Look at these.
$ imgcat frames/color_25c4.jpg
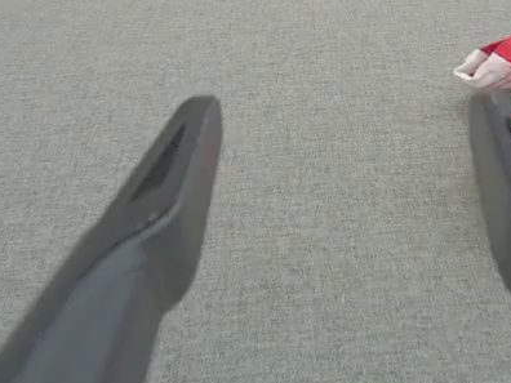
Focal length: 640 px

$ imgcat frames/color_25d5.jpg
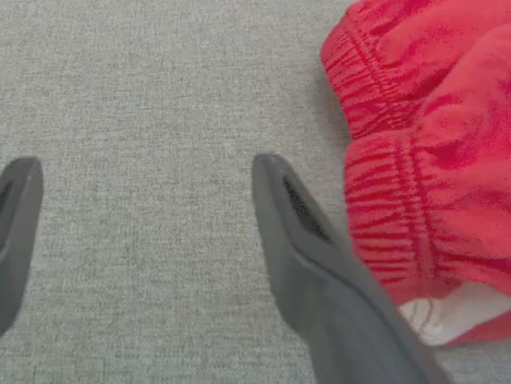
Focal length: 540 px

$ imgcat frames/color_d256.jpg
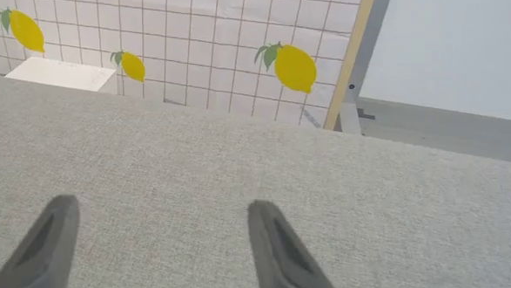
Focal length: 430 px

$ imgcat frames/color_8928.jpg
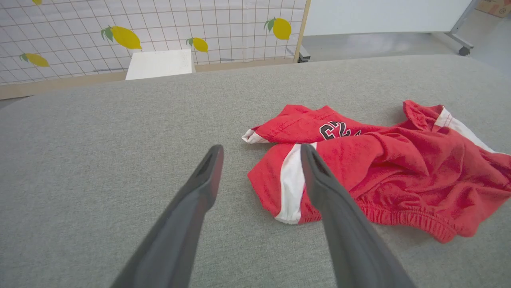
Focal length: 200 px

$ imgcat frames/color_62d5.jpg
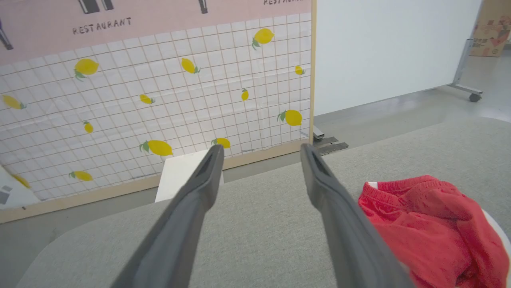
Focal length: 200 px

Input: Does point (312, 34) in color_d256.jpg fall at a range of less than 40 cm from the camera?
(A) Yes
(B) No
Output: B
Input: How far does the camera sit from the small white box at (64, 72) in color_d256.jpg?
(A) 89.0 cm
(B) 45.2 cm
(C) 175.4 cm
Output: A
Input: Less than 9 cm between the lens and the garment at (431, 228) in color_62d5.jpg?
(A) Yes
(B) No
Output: B
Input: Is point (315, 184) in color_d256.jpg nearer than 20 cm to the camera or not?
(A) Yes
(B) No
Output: B
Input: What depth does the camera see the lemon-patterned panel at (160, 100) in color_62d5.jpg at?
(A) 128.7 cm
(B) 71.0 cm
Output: B
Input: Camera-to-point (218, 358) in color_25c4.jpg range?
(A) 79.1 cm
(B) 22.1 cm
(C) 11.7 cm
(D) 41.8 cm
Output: B
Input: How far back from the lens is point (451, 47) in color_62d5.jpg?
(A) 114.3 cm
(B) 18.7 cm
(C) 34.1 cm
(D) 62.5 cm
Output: A
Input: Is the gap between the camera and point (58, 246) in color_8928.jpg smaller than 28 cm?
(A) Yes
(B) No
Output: A
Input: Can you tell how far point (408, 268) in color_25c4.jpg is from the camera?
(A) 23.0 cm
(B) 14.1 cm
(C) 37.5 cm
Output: A
